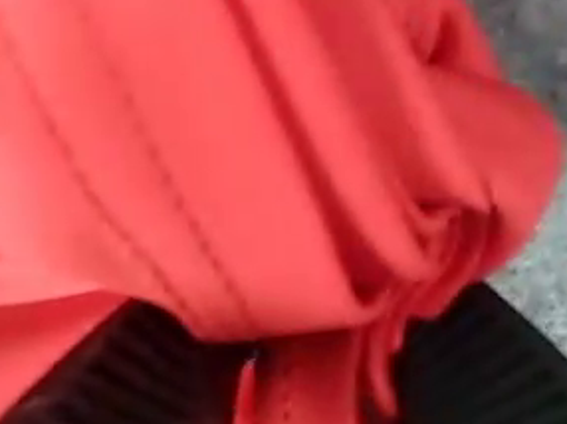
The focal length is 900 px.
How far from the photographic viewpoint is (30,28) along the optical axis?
0.305 ft

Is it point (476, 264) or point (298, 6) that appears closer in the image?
point (298, 6)

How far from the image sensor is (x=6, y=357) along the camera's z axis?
0.13 m

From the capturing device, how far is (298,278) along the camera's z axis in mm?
103

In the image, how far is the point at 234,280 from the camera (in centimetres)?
10.5

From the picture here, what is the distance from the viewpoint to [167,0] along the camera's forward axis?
8.9 centimetres

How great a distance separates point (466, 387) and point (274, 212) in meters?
0.03

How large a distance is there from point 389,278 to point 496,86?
0.084ft

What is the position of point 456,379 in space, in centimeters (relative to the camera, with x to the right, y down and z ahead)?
(1.9, 1.8, 10.0)

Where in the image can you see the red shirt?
[12, 20]

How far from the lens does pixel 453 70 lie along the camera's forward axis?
10.0 cm

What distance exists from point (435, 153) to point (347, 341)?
25 millimetres

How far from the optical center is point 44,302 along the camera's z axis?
0.13m

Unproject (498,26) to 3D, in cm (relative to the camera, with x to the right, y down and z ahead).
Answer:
(2.6, -2.2, 10.6)

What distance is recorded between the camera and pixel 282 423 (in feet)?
0.36
